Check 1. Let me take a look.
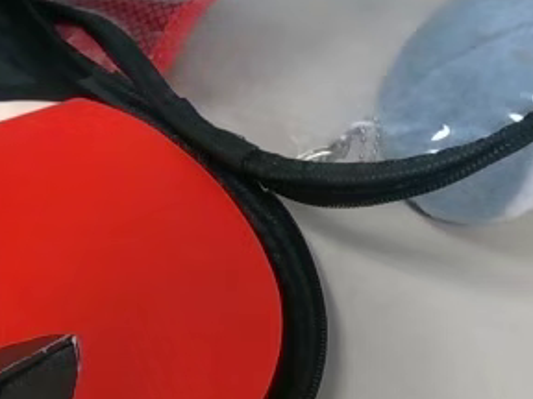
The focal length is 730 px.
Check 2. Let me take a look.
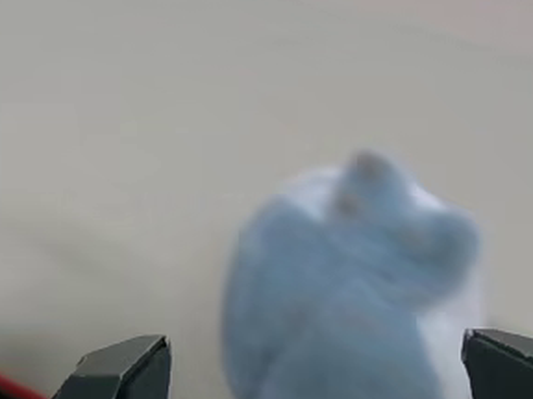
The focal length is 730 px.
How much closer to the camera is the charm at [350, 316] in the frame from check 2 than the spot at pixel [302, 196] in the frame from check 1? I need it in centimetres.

6.5 cm.

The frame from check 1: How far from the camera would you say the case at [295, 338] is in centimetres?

21.0 cm.

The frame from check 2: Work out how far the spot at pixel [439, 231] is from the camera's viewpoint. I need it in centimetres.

16.7 cm.

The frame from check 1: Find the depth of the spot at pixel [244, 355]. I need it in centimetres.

19.8 cm.

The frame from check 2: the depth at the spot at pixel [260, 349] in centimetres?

17.8 cm.

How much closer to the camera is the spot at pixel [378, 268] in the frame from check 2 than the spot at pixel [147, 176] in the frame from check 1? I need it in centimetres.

7.4 cm.

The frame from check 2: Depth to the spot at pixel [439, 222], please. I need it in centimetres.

16.6 cm.

